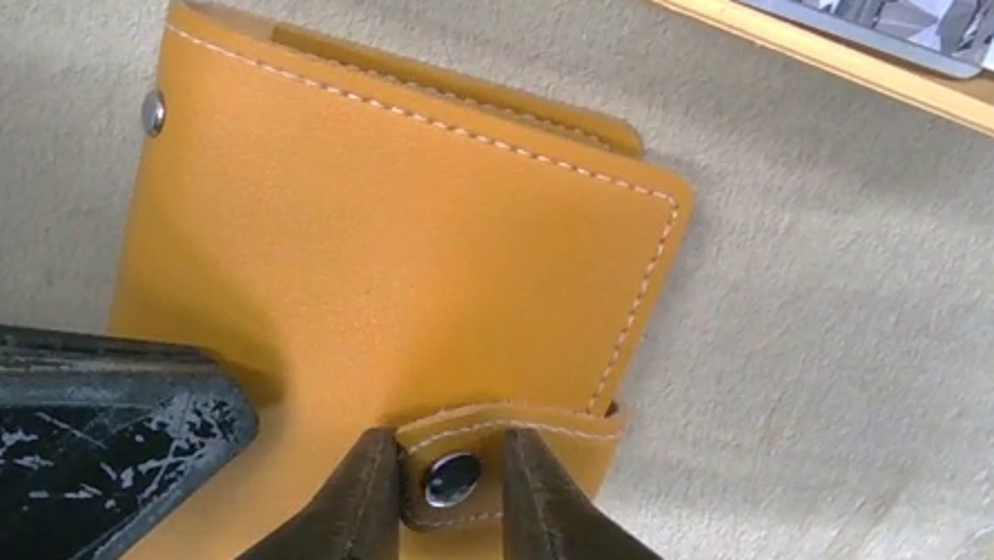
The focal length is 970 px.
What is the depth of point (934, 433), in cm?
16.7
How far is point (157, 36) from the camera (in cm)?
14.5
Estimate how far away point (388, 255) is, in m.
0.140
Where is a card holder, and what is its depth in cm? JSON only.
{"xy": [406, 228], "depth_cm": 13.9}
